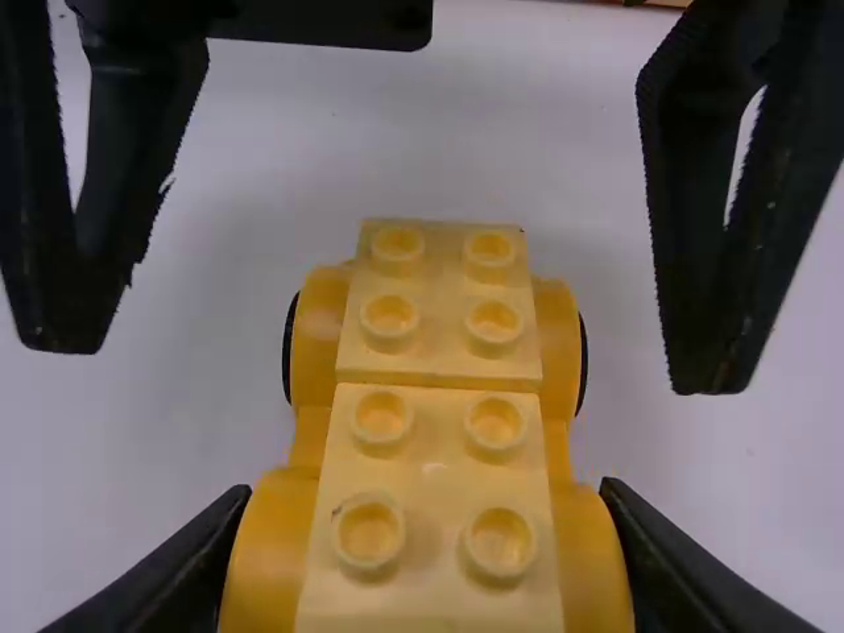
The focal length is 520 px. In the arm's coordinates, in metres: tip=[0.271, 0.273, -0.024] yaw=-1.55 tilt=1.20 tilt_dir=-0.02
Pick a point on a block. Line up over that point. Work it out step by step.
Block: at (441, 313)
Going straight down, the gripper lands at: (427, 512)
Offset right in the picture ≈ -0.001 m
Offset up in the picture ≈ 0.021 m
Picture right, in the arm's axes = (cos(yaw), sin(yaw)) = (cos(-1.55), sin(-1.55)) = (0.021, -1.000)
Picture up, in the arm's axes = (-sin(yaw), cos(yaw)) = (1.000, 0.021)
Move = offset right × picture right + offset up × picture up = -0.001 × (0.021, -1.000) + 0.021 × (1.000, 0.021) = (0.021, 0.001) m
Goal = tip + move = (0.271, 0.273) + (0.021, 0.001) = (0.292, 0.274) m
Distance to move = √(0.021² + 0.001²) = 0.021 m
Lined up before moving (within 0.02 m)? 0.021 ≥ 0.02, so no
